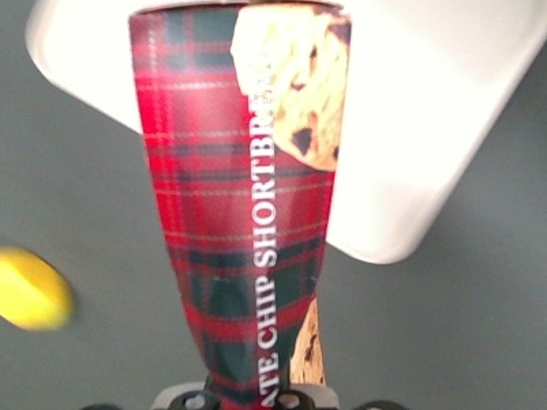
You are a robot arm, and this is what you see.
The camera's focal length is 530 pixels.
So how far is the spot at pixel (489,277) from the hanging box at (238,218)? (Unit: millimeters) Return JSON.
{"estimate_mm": 386}
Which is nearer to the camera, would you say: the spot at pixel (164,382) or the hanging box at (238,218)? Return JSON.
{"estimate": "hanging box at (238,218)"}
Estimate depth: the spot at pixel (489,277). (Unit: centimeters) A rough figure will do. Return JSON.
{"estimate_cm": 43}
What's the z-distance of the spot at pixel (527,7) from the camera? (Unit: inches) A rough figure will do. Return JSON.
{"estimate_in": 15}
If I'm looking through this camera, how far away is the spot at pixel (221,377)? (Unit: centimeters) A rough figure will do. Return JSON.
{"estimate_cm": 11}
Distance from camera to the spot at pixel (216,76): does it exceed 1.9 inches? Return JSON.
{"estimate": true}
